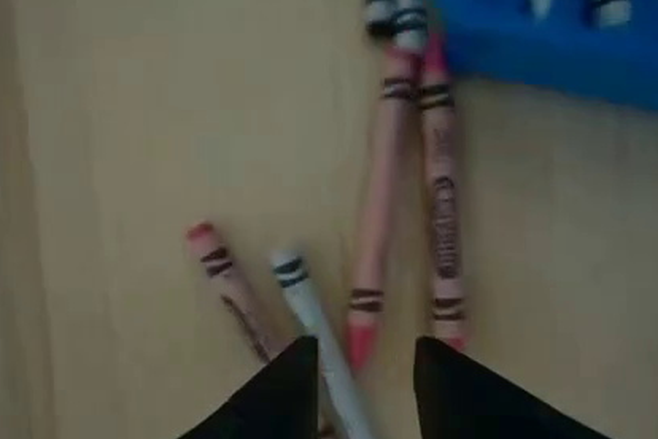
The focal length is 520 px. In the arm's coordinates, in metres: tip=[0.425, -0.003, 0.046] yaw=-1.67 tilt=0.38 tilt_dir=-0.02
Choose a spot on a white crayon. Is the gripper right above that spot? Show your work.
White crayon: pixel (339, 374)
Going straight down, the gripper lands at: (364, 342)
Offset right in the picture ≈ -0.008 m
Offset up in the picture ≈ -0.009 m
Picture right, in the arm's axes = (cos(yaw), sin(yaw)) = (cos(-1.67), sin(-1.67)) = (-0.099, -0.995)
Picture up, in the arm's axes = (-sin(yaw), cos(yaw)) = (0.995, -0.099)
Move = offset right × picture right + offset up × picture up = -0.008 × (-0.099, -0.995) + (-0.009) × (0.995, -0.099) = (-0.008, 0.009) m
New position = tip + move = (0.425, -0.003) + (-0.008, 0.009) = (0.417, 0.006) m
Length of the move = √((-0.008)² + 0.009²) = 0.012 m
Lined up (within 0.02 m)? 0.012 < 0.02, so yes
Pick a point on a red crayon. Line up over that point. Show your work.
Red crayon: pixel (229, 285)
Going straight down, the gripper lands at: (364, 342)
Offset right in the picture ≈ -0.040 m
Offset up in the picture ≈ 0.017 m
Picture right, in the arm's axes = (cos(yaw), sin(yaw)) = (cos(-1.67), sin(-1.67)) = (-0.099, -0.995)
Picture up, in the arm's axes = (-sin(yaw), cos(yaw)) = (0.995, -0.099)
Move = offset right × picture right + offset up × picture up = -0.040 × (-0.099, -0.995) + 0.017 × (0.995, -0.099) = (0.021, 0.038) m
New position = tip + move = (0.425, -0.003) + (0.021, 0.038) = (0.446, 0.035) m
Length of the move = √(0.021² + 0.038²) = 0.043 m
Already lined up (within 0.02 m)? 0.043 ≥ 0.02, so no
